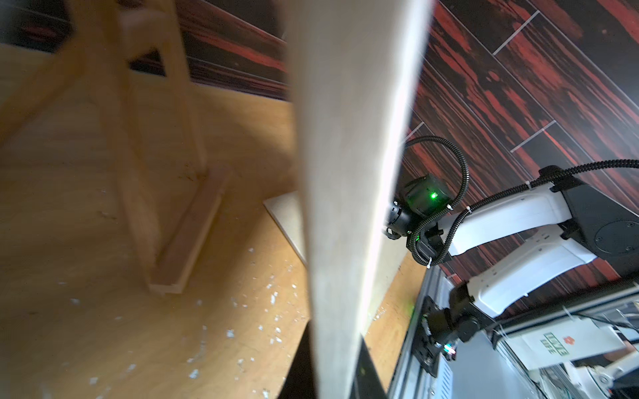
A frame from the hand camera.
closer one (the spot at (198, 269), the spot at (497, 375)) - The spot at (198, 269).
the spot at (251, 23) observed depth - 50.6 centimetres.
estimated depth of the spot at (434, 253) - 40.8 centimetres.
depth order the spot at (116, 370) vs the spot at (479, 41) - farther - The spot at (479, 41).
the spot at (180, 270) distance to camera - 26.5 centimetres.
